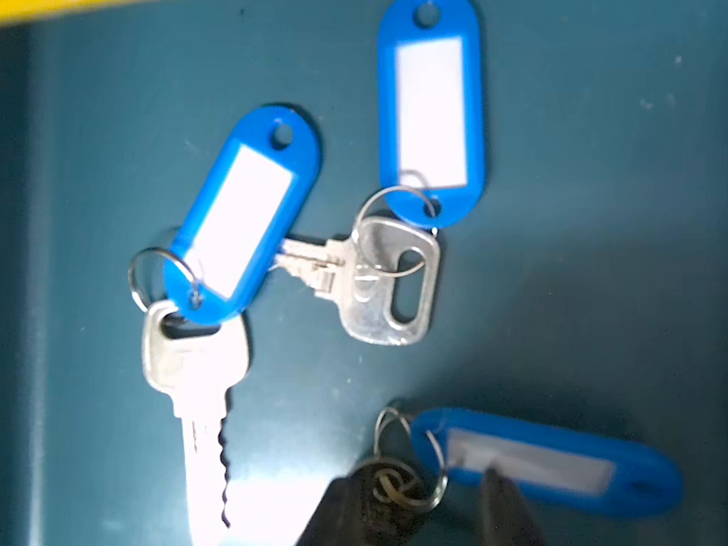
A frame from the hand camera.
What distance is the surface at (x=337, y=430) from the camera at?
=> 4.6 in.
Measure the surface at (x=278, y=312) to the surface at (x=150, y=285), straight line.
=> 1.4 in.
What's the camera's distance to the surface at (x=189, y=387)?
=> 4.9 in.
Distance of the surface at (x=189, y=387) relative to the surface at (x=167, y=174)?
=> 2.0 in.
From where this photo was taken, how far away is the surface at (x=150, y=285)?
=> 5.1 in.
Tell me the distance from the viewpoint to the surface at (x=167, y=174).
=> 5.0 in.
